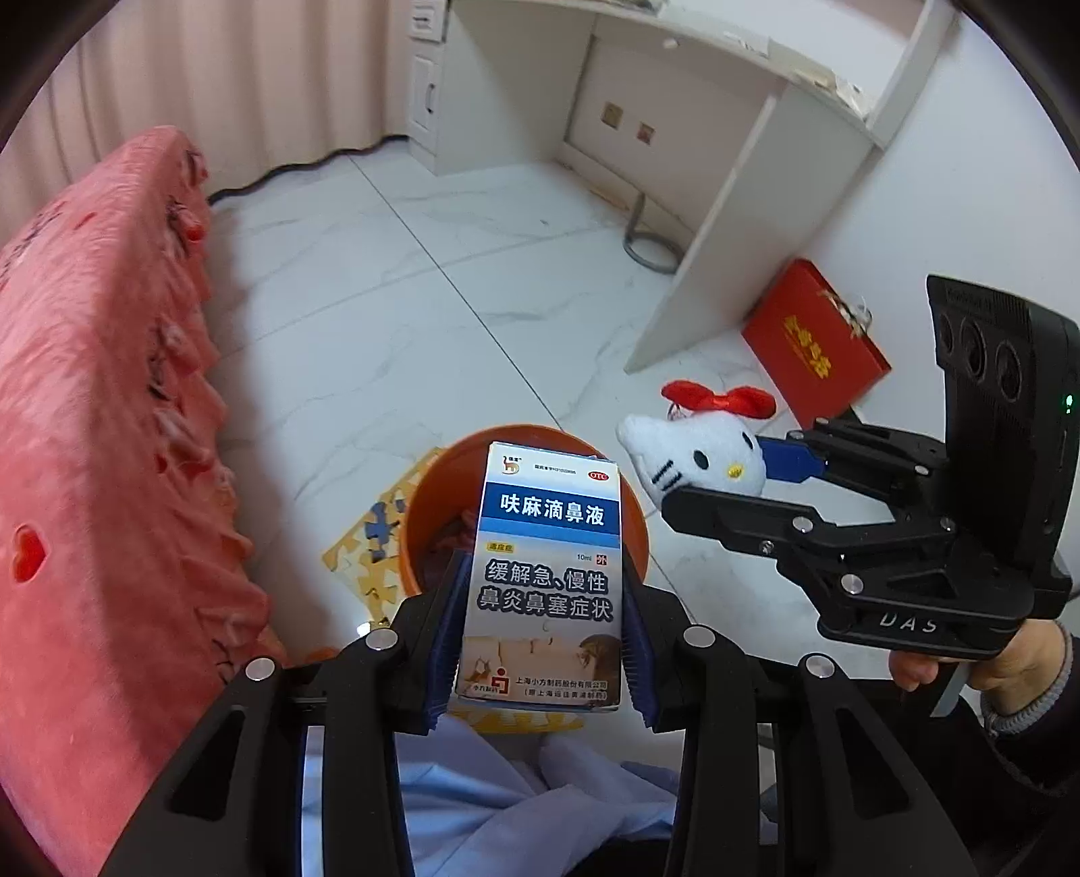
A string stretched from the box at 541,641 to the red bow at 755,403 would measure one hundred thirty-nine millimetres.
The true width of the box at 541,641 is thirty-five millimetres.
Between the red bow and the box at 541,641, the nearer to the camera turns out to be the box.
